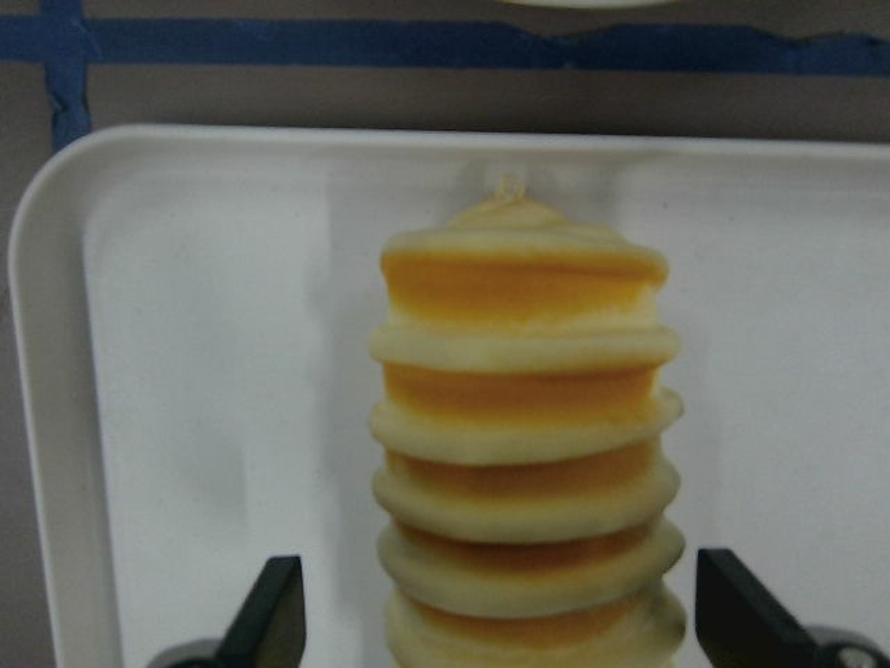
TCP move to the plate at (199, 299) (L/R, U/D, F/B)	Left by 7.3 centimeters, then up by 6.7 centimeters, then forward by 0.5 centimeters
